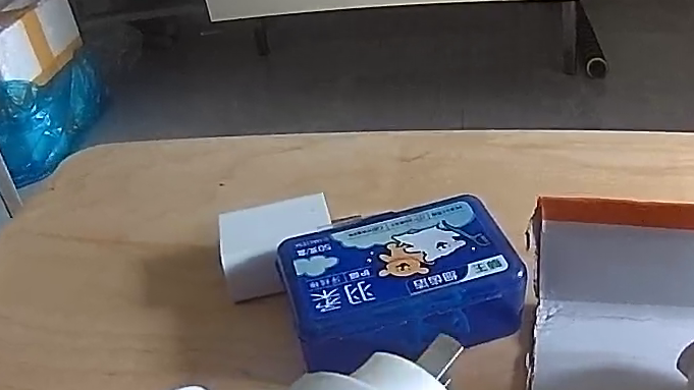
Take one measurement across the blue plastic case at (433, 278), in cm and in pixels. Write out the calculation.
Physical size ~ 8.8 cm
Edges: (291, 311), (521, 258)
Size in the image = sqrt((521 - 291)**2 + (311 - 258)**2) = 236 px
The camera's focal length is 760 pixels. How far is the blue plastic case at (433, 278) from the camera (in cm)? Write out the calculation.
Depth = focal length * physical size / size in the image = 760 * 8.8 / 236 = 28.3 cm
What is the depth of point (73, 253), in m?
0.392
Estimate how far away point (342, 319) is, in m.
0.268
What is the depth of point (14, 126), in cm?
120.7
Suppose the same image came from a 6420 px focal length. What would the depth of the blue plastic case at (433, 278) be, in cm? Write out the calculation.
Depth = focal length * physical size / size in the image = 6420 * 8.8 / 236 = 239.4 cm
